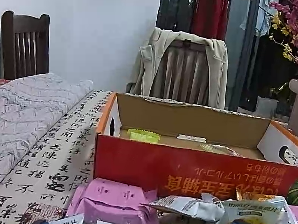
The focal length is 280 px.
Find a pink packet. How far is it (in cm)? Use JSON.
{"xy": [115, 204], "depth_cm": 28.1}
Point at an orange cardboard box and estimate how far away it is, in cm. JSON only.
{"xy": [205, 166], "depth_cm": 32.3}
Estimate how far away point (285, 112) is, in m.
3.61
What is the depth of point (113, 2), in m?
1.83
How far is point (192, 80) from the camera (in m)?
1.55
